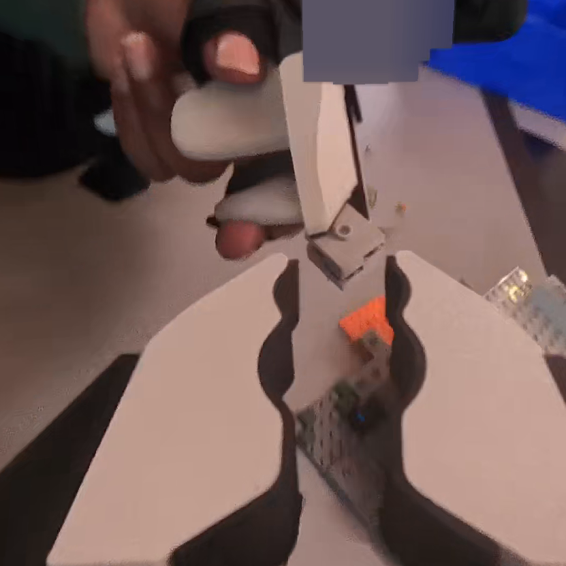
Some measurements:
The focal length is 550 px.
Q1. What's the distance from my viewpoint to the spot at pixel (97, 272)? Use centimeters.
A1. Close to 31.8 centimeters.

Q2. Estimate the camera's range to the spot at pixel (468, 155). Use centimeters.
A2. Roughly 57.5 centimeters from the viewpoint.

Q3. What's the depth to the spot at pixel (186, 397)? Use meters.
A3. Close to 0.087 meters.

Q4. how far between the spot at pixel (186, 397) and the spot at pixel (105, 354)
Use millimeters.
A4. About 216 millimeters apart.

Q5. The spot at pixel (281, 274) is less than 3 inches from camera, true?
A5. No.

